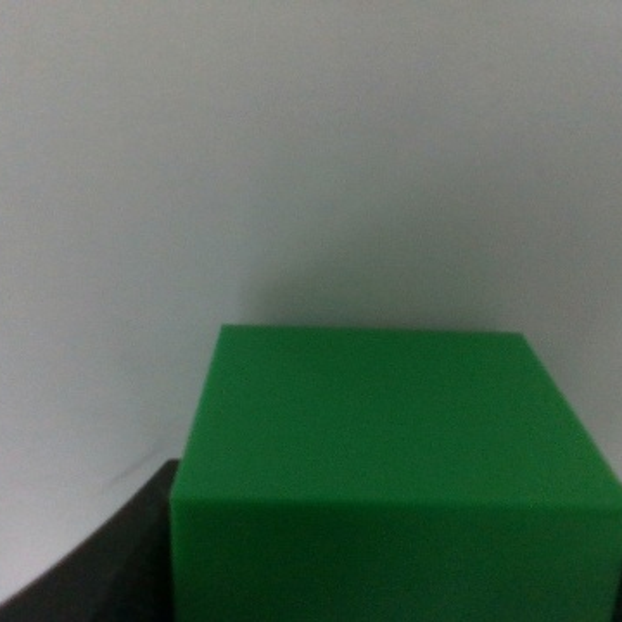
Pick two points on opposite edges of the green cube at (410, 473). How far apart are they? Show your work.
Actual span ≈ 5.1 cm
Opposite edges: (177, 473), (614, 473)
Apparent span = 614 - 177 = 437 px
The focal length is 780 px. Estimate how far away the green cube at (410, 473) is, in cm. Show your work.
Distance = focal length × actual span / apparent span = 780 × 5.1 / 437 = 9.1 cm
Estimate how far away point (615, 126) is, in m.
0.121
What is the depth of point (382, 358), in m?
0.118
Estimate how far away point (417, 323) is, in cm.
13.1
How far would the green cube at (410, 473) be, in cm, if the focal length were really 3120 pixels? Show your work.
Distance = focal length × actual span / apparent span = 3120 × 5.1 / 437 = 36.4 cm
